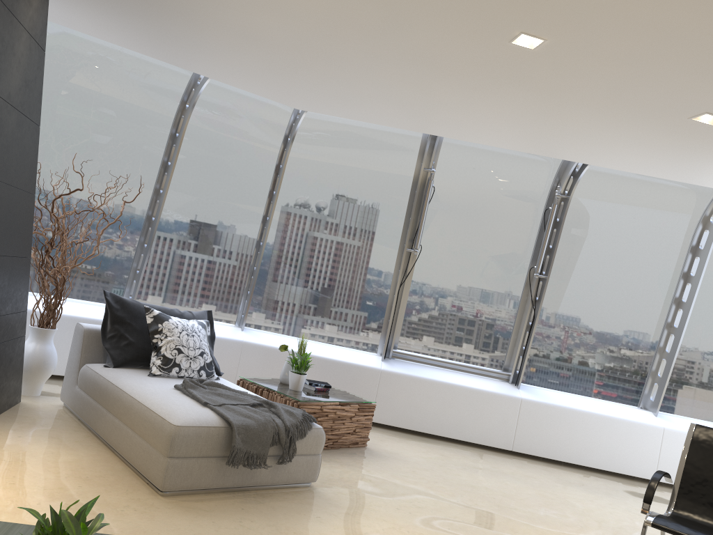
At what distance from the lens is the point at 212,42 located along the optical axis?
172 inches

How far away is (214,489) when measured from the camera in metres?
3.77

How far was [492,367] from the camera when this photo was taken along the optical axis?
7163 mm

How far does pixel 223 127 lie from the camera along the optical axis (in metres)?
6.41

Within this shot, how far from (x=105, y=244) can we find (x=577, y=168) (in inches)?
192

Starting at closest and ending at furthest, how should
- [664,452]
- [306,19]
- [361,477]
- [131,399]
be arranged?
1. [306,19]
2. [131,399]
3. [361,477]
4. [664,452]

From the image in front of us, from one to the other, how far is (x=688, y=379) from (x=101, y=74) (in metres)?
6.98

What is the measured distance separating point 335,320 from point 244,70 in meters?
3.27

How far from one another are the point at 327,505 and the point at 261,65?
124 inches

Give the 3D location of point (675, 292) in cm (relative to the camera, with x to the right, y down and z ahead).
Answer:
(351, 28, 679)

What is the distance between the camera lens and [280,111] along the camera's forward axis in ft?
21.1

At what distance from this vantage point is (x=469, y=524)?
4.15 m

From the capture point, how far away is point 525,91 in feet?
13.5

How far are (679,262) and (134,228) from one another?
5.84 m

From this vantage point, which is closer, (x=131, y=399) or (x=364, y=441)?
(x=131, y=399)

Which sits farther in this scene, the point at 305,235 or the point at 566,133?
the point at 305,235

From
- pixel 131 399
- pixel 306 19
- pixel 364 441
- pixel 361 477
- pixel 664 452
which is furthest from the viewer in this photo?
pixel 664 452

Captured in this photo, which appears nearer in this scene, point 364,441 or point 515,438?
point 364,441

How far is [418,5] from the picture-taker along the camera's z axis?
323 cm

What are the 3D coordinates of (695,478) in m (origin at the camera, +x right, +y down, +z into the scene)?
(2.19, 1.36, 3.98)

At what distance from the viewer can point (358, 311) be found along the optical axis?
7.14 metres

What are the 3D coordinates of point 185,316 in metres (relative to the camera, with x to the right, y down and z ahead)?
(-1.46, 0.42, 5.27)

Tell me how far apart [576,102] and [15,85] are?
3.47 m
